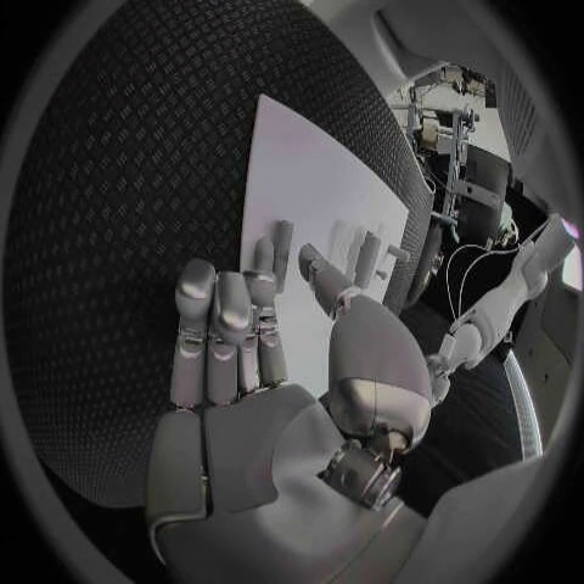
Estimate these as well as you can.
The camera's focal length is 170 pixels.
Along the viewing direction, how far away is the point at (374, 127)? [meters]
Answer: 0.158
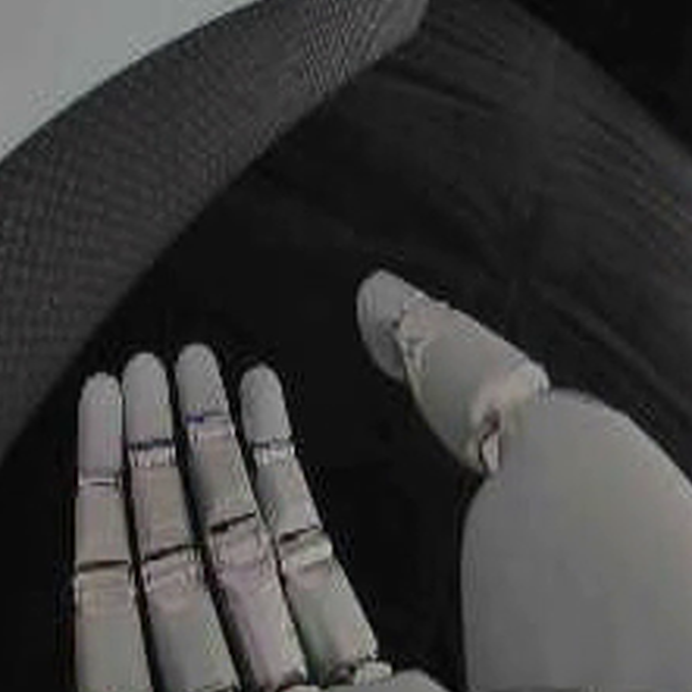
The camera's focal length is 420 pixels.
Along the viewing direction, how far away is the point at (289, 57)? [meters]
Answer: 0.357
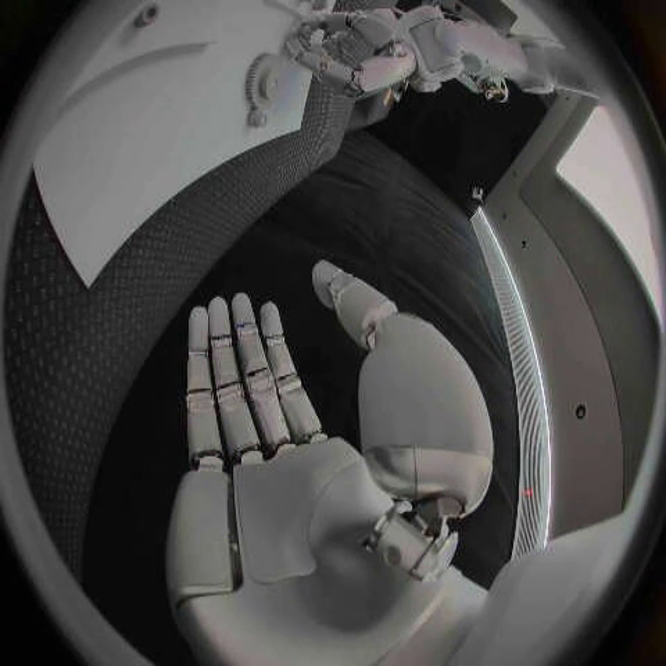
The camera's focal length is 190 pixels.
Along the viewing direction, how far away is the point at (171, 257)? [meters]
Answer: 0.165
